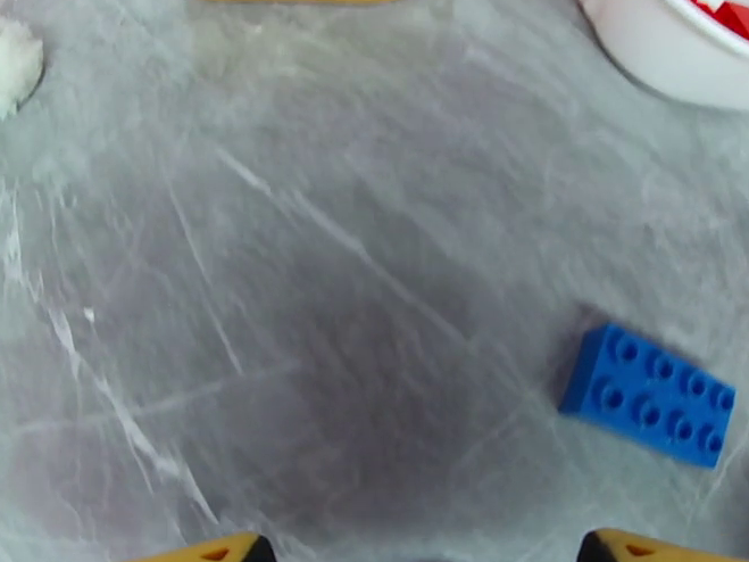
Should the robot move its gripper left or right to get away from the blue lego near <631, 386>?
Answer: left
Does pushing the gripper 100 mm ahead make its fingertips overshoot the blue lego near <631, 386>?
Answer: yes
